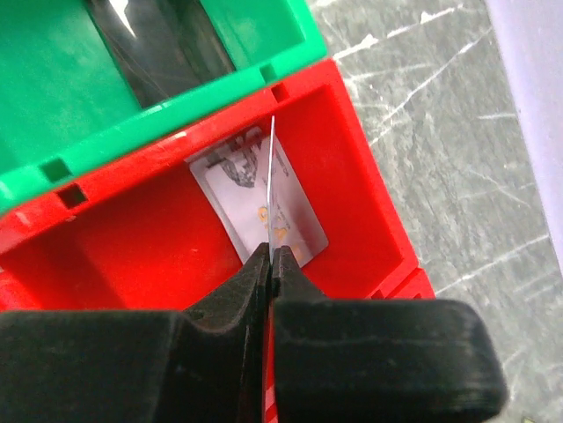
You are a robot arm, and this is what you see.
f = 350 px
What is the depth value of point (x=522, y=98) (mm)?
368
What is the depth value of point (x=360, y=137) (mm)?
167
What is the depth value of point (x=464, y=255) (mm)?
332
What is the depth value of point (x=494, y=217) (mm)?
352
